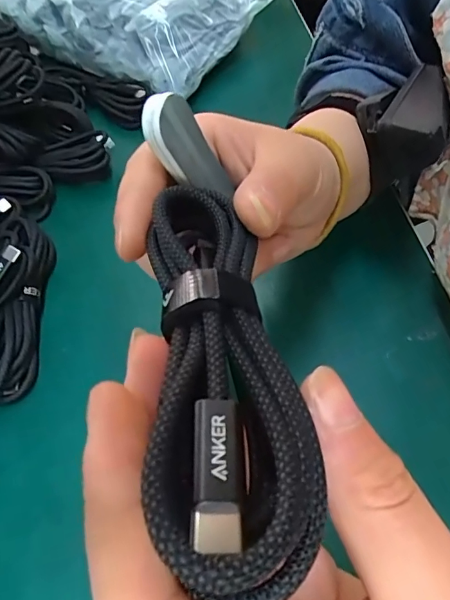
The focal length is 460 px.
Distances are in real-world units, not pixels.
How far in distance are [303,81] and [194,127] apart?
205 millimetres

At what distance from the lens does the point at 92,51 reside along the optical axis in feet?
1.347

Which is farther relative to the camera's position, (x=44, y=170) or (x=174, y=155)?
(x=44, y=170)

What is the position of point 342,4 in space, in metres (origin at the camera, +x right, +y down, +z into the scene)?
(0.073, -0.185, 0.273)

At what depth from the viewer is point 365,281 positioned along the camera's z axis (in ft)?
0.937

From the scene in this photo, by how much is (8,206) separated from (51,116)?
0.095 metres

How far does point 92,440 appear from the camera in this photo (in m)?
0.086

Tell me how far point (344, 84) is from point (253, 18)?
0.224m

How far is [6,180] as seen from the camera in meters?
0.327

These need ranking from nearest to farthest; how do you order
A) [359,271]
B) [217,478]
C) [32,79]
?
1. [217,478]
2. [359,271]
3. [32,79]

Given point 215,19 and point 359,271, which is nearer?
point 359,271

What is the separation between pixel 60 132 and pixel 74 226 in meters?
0.090

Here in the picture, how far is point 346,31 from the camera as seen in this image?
27.4 cm

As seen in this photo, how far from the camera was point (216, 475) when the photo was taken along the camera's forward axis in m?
0.077

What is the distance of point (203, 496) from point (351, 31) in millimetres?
292

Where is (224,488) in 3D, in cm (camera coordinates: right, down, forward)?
(0.0, 3.0, 7.5)

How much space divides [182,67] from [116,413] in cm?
36.9

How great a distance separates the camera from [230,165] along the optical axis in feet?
0.575

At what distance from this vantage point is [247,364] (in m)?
0.099

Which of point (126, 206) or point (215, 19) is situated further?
point (215, 19)

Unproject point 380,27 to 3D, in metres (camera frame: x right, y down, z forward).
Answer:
(0.093, -0.163, 0.260)

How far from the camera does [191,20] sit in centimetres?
38.8

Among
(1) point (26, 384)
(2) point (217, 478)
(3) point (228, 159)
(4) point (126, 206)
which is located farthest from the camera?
(1) point (26, 384)
